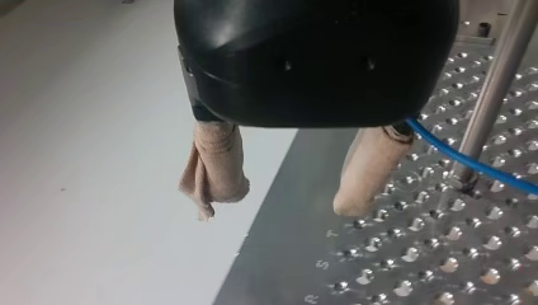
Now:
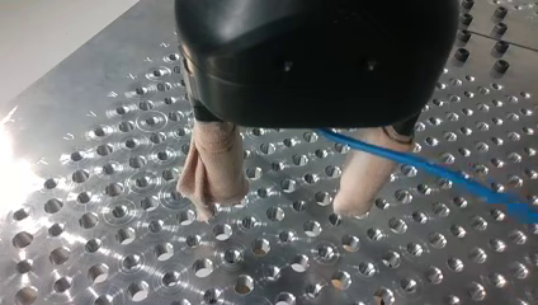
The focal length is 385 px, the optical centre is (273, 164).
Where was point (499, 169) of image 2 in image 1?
out of view
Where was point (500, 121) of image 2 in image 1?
out of view
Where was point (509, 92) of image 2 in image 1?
out of view
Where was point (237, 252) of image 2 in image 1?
out of view
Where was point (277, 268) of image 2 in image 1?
out of view
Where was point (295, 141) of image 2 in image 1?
out of view
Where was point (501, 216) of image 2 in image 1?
out of view
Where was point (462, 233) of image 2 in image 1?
out of view
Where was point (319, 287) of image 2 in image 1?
out of view
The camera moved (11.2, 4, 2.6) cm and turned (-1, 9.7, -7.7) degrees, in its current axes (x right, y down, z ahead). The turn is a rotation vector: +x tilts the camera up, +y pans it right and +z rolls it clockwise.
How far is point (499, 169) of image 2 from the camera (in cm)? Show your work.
Match in image 1: out of view, so can't triangulate
Depth by eye ≈ 23.1 cm
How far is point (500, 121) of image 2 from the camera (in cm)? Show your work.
Match in image 1: out of view, so can't triangulate
Depth by eye ≈ 26.0 cm
